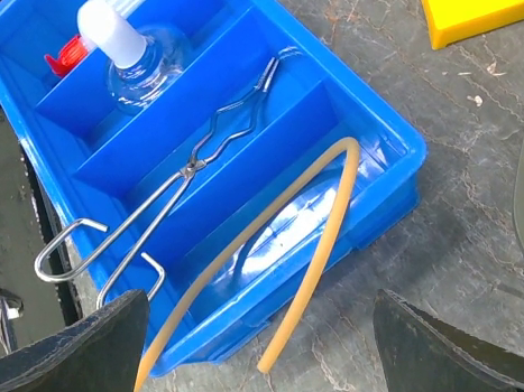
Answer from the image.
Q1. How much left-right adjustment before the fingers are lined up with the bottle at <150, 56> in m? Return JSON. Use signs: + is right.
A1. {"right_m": -0.080}

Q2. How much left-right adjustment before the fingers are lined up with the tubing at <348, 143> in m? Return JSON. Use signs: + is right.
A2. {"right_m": 0.051}

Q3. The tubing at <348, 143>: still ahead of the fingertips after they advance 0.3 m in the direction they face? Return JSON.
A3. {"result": false}

